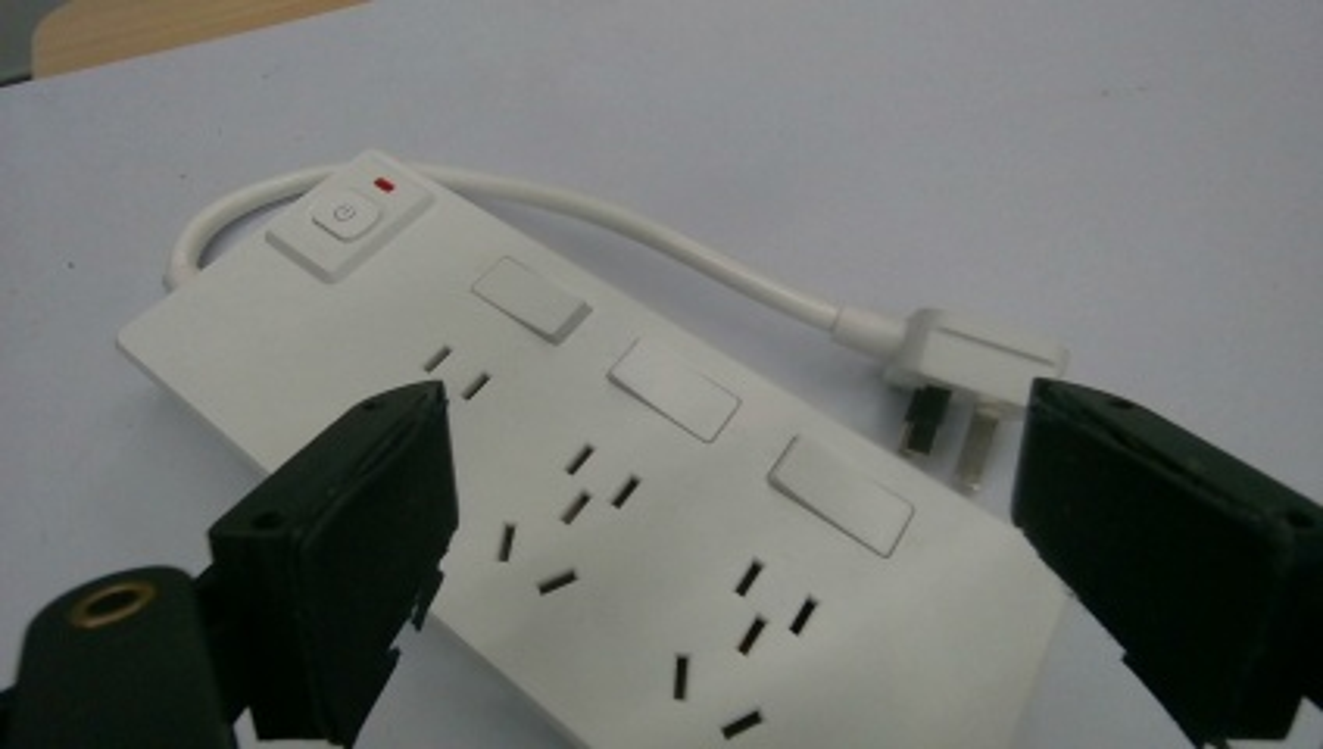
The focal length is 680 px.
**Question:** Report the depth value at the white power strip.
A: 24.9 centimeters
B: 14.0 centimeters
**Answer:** B

